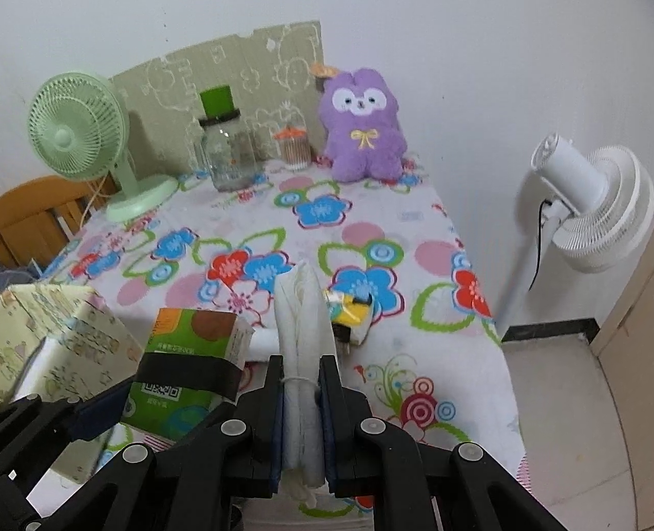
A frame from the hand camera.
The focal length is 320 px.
Report the depth value at the spot at <534, 230>. Measure in millimeters. Answer in JSON. Answer: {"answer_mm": 723}
So how far away from us is the spot at <427, 28> in this picture, in millimeters? Answer in JSON. Answer: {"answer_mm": 455}
From where this photo was taken, how far away is the spot at <123, 181>, in millimeters? Answer in JSON. Answer: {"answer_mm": 537}
